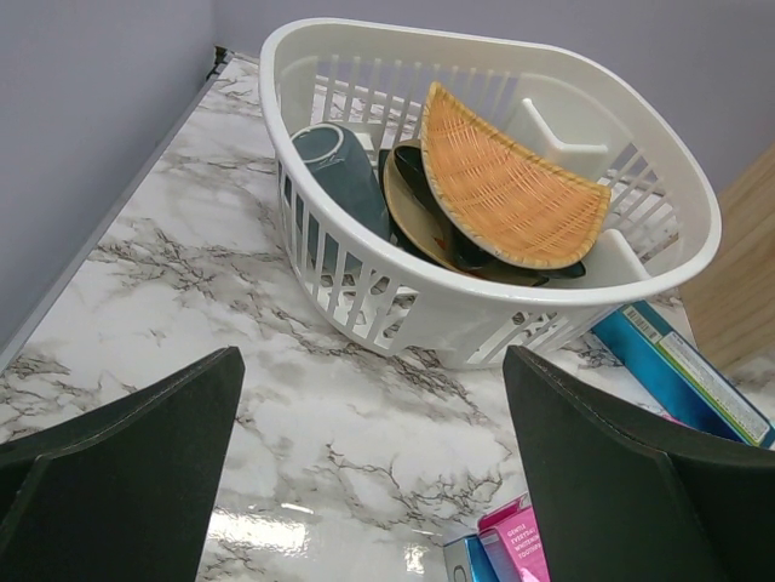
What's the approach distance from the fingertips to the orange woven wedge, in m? ~0.310 meters
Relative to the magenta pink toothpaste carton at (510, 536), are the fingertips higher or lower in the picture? higher
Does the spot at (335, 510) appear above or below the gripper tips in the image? below
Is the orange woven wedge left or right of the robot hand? right
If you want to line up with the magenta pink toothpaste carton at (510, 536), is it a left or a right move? right
